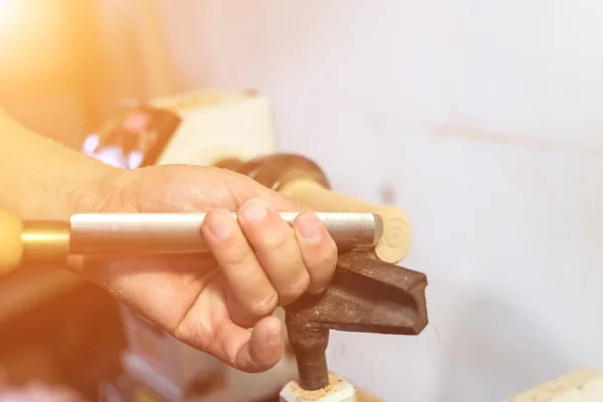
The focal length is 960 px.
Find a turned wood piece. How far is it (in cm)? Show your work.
Pixel: (322, 198)
Opposite edges: (225, 160), (410, 240)
Span in the image = √((410 − 225)² + (240 − 160)²) = 202 px
Physical span ≈ 12.5 cm
Depth = focal length × physical span ÷ span in the image = 960 × 12.5 ÷ 202 = 59.4 cm
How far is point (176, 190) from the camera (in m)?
0.564
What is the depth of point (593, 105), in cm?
58.9
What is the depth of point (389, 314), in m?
0.486
